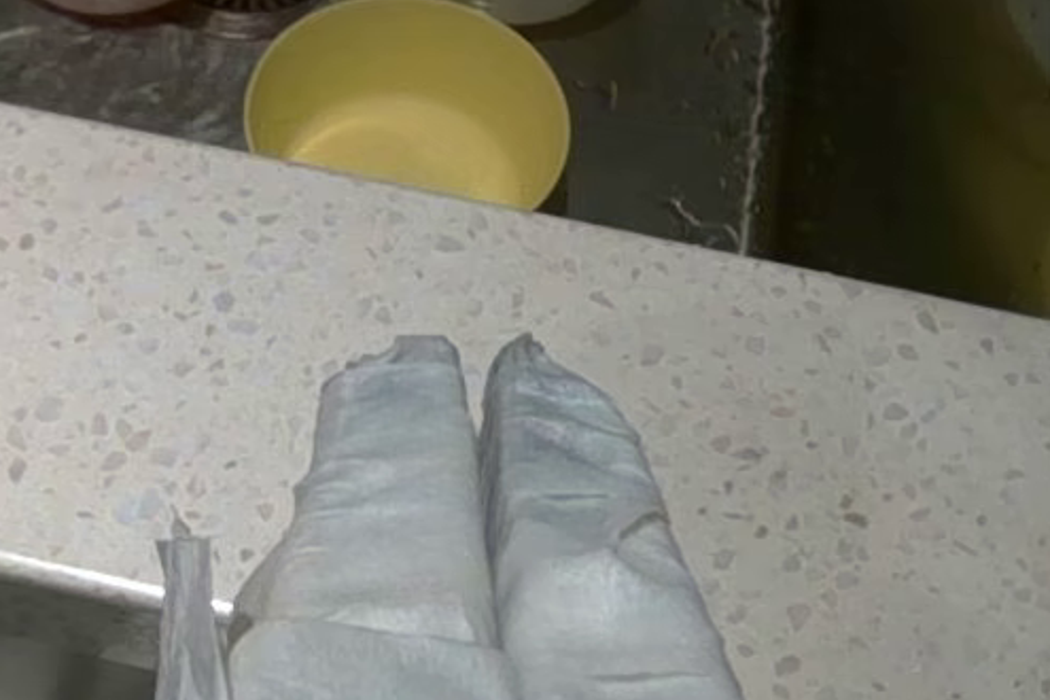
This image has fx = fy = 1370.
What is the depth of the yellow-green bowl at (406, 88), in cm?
53.8
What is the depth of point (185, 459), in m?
0.249
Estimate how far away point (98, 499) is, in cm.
24.5
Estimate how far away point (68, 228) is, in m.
0.269
